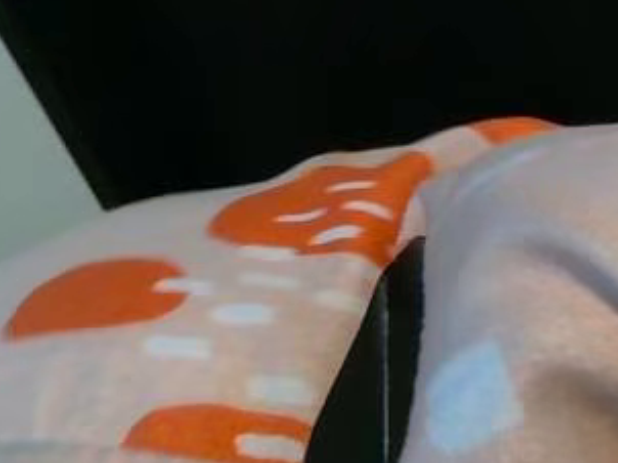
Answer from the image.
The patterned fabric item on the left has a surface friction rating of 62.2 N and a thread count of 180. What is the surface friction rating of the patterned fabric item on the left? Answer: The surface friction rating of the patterned fabric item is 62.2 N.
in the picture how much farther away the point at (267, 187) is than the pink pillow at pixel (598, 367)
[cm] Answer: 8.8cm
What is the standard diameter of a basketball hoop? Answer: A standard basketball hoop has an inside diameter of 18 inches, or about 46 centimetres.
The point at (89, 339) is how far from the pink pillow at pixel (598, 367)? [cm] Answer: 6.7cm
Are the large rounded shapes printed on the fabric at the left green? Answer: No, they are orange.
please estimate depth for the point at (89, 339)
[cm] Answer: 10.6cm
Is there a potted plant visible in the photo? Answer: No, there is not.
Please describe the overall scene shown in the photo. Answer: The photo is a close view of soft, pale pinkish fabric decorated with orange shapes and short whitish marks. More pale fabric with a light blue patch appears on the right, and a narrow black object lies between the two areas. A large black area fills the upper background, with a pale surface at the upper left.
